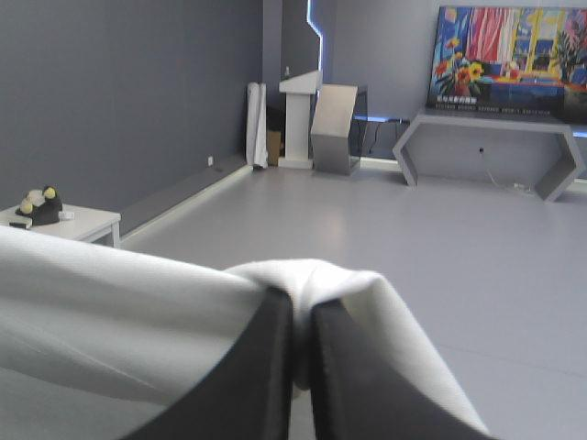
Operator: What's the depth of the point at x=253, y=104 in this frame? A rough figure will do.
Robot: The point at x=253, y=104 sits about 5.5 m away.
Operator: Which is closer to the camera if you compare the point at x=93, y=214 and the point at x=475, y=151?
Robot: The point at x=93, y=214 sits closer.
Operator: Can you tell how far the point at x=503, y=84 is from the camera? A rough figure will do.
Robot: About 5.2 m.
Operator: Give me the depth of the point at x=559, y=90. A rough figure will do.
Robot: 5.1 m, roughly.
